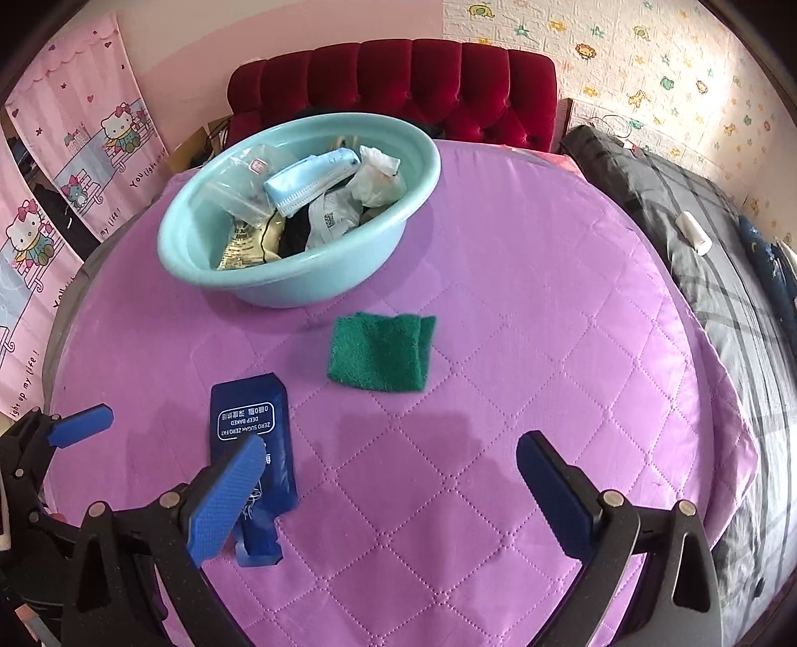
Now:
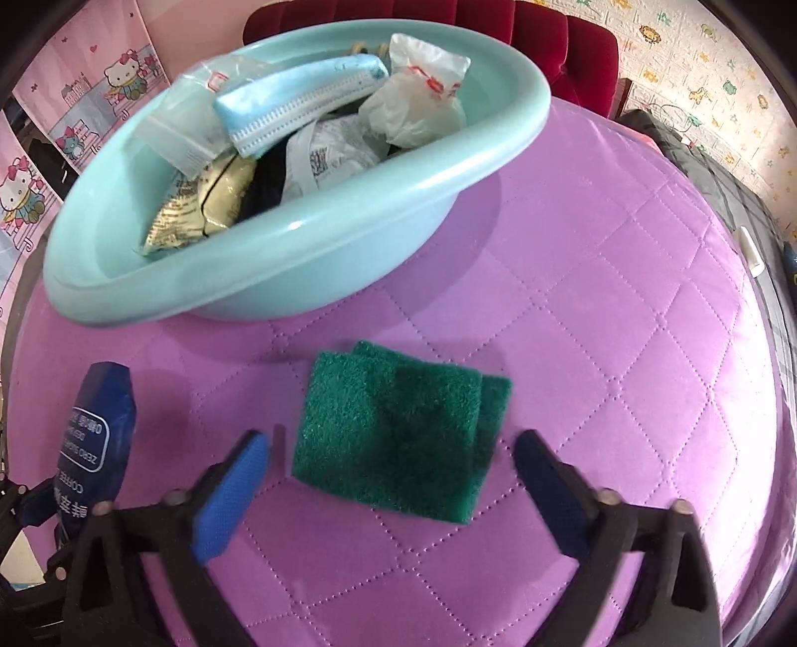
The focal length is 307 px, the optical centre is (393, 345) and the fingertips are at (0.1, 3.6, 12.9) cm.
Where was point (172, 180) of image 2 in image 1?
[229, 228]
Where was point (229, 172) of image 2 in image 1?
[271, 224]
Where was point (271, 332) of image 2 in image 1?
[305, 314]
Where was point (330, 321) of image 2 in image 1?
[339, 306]
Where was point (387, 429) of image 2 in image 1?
[375, 348]
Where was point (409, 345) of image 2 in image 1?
[383, 311]
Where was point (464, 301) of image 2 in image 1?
[412, 287]
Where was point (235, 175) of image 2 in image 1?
[275, 226]
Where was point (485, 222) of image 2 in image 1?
[423, 245]
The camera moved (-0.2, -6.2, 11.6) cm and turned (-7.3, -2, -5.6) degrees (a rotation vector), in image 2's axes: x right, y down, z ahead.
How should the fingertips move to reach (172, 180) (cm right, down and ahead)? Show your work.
Match in image 1: (229, 228)
Lens distortion: too large to triangulate
Depth ~ 13.7 cm
Right of the camera ~ -14.2 cm
Down from the camera ~ -10.6 cm
Offset = (right, down, depth) - fingertips = (-14.2, -10.6, 13.7) - (0.1, 3.6, 12.9) = (-14.3, -14.2, 0.8) cm
Between the fingers? no
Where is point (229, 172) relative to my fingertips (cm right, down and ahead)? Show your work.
Match in image 1: (271, 224)
Lens distortion: too large to triangulate
Depth ~ 13.5 cm
Right of the camera ~ -9.2 cm
Down from the camera ~ -9.7 cm
Offset = (right, down, depth) - fingertips = (-9.2, -9.7, 13.5) - (0.1, 3.6, 12.9) = (-9.3, -13.3, 0.6) cm
Between the fingers? no
